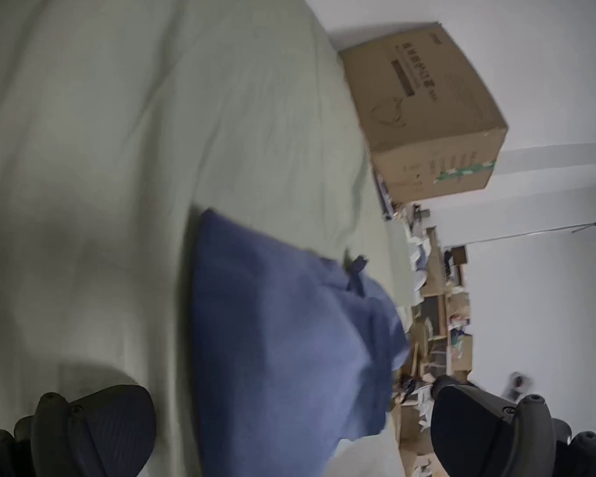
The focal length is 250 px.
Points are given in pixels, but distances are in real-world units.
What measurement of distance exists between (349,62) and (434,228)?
1324mm

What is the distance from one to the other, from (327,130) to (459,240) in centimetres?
288.9

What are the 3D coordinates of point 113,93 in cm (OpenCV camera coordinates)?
(-8.9, -7.4, 8.9)

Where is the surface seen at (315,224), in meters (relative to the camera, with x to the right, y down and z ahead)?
(0.019, -0.015, 0.264)

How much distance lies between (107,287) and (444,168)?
102.6 cm

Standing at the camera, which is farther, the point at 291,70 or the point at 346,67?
the point at 346,67

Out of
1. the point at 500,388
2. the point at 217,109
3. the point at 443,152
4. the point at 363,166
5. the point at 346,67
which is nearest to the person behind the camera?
the point at 217,109

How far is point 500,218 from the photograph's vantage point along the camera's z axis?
2366 millimetres

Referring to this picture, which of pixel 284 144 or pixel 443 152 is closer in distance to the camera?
pixel 284 144

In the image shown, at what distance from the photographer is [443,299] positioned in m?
2.11

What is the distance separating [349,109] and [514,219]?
2.92 m

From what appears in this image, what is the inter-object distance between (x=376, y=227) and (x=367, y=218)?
97 mm

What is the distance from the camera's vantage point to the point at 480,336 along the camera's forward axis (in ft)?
7.41

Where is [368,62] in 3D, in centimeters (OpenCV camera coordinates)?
(28.5, -72.9, 84.8)

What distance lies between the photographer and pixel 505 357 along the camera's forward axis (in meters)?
2.05

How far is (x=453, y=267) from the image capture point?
8.277 feet

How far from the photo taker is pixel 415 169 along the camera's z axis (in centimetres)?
86.5

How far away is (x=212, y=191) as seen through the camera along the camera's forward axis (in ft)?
0.46

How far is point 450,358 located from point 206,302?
275.3cm

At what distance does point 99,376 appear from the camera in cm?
6.5

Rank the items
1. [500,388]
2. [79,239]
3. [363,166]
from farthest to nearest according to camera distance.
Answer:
[500,388]
[363,166]
[79,239]

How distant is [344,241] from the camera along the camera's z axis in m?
0.34
